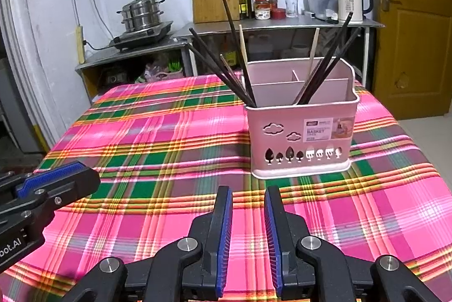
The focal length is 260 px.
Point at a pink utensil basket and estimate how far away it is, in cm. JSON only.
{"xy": [292, 139], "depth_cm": 33.1}
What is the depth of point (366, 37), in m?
1.294
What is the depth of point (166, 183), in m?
0.373
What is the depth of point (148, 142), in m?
0.472
